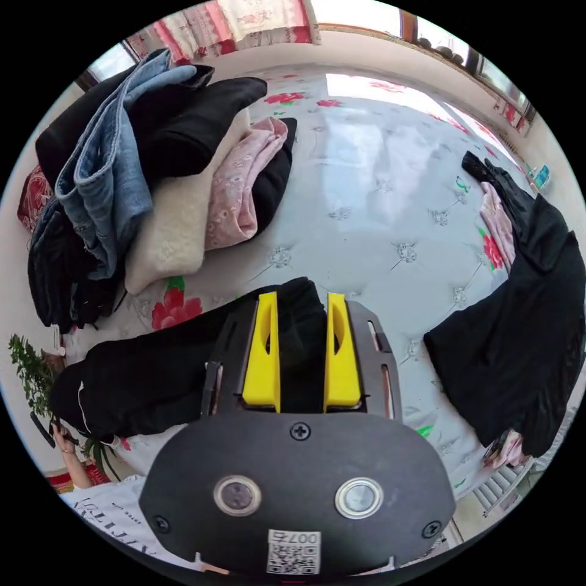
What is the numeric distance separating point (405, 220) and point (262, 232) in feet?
0.760

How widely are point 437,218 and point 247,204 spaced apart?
309 millimetres

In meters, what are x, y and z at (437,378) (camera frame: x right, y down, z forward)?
(0.208, 0.115, 0.181)

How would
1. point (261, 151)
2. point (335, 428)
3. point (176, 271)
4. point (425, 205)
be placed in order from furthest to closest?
point (425, 205)
point (261, 151)
point (176, 271)
point (335, 428)

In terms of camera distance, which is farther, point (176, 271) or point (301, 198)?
point (301, 198)

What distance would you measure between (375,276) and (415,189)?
207 mm

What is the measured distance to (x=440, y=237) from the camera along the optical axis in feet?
0.699

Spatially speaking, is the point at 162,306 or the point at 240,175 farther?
the point at 162,306

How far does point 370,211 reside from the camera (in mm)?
237

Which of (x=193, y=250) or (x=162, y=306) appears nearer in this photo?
(x=193, y=250)

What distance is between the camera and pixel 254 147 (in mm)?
169

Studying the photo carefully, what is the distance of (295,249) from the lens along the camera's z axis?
0.243 meters

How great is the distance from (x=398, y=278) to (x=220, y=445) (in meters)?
0.255

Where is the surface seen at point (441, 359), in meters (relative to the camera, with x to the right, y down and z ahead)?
(0.200, 0.081, 0.175)

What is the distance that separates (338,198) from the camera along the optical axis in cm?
24.8

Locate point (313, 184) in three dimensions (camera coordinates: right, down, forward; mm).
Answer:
(33, -200, 259)

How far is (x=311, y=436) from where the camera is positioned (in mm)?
43

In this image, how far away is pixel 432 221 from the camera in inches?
8.63

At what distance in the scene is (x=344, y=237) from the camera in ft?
0.772

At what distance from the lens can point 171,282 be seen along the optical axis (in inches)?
10.51

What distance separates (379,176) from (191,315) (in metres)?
0.412

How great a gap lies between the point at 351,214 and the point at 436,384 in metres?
0.289

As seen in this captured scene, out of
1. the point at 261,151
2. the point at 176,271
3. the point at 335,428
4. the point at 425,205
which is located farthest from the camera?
the point at 425,205
